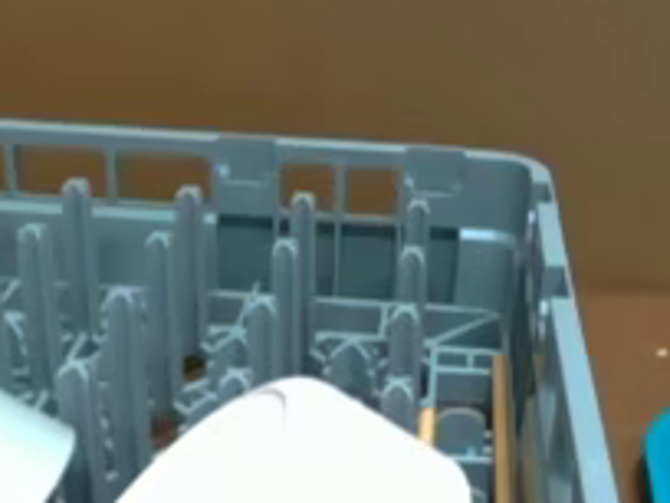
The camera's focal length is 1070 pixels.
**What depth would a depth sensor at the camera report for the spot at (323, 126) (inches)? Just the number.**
24.6

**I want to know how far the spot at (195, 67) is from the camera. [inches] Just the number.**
24.5

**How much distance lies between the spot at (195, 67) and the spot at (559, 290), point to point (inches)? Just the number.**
11.9

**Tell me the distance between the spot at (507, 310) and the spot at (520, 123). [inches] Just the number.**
4.8

